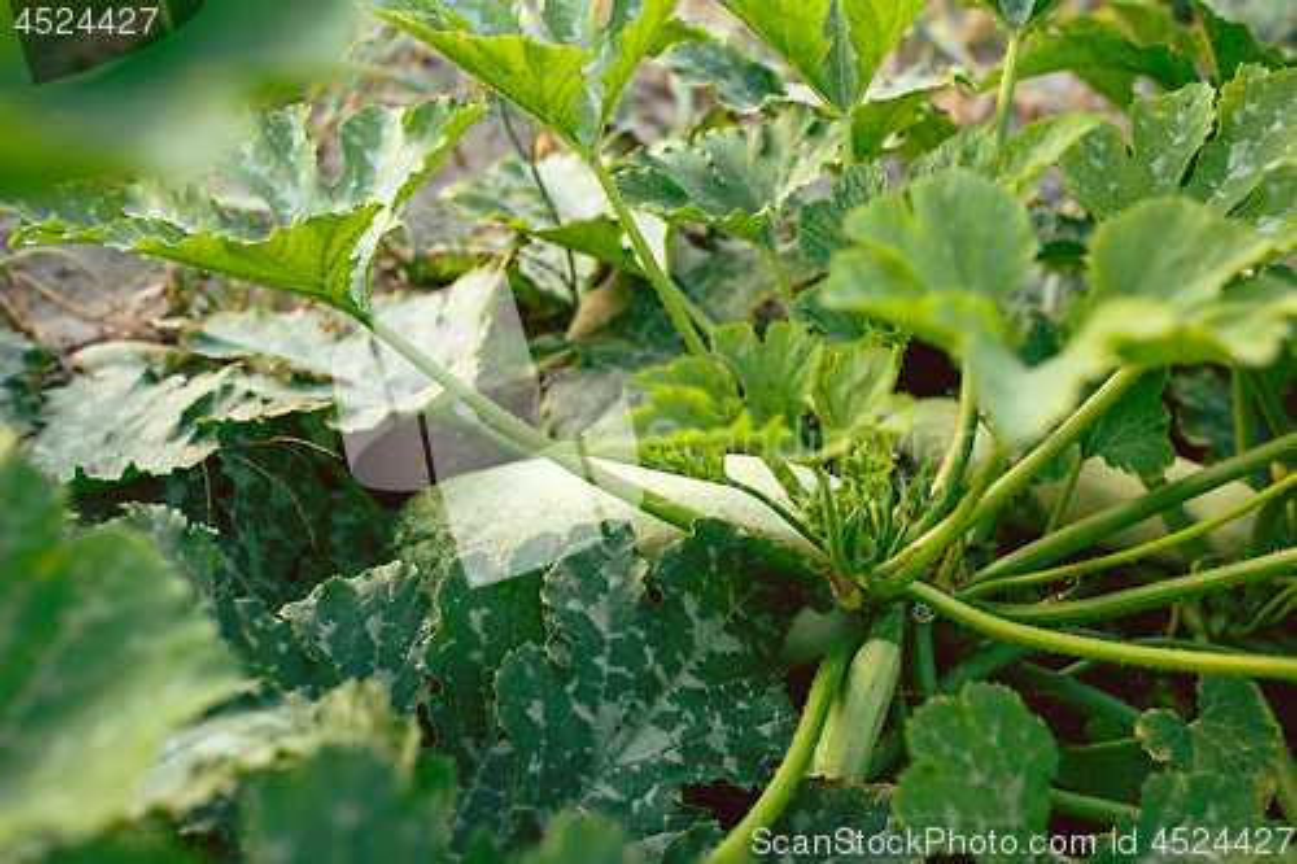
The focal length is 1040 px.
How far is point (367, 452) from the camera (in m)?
1.01
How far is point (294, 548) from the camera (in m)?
0.89
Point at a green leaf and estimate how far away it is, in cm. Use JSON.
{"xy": [372, 361], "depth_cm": 100.7}
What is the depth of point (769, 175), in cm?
81.6
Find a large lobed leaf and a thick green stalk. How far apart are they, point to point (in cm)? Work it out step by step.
Large lobed leaf: at (732, 175), depth ≈ 82.0 cm
Thick green stalk: at (535, 434), depth ≈ 77.8 cm
Gap across the image ≈ 25.5 cm
Depth gap = 82.0 - 77.8 = 4.2 cm
Straight-line distance = √(gap across the image² + depth gap²) = √(25.5² + 4.2²) = 25.8 cm
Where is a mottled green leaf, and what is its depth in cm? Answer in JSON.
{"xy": [652, 678], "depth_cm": 71.7}
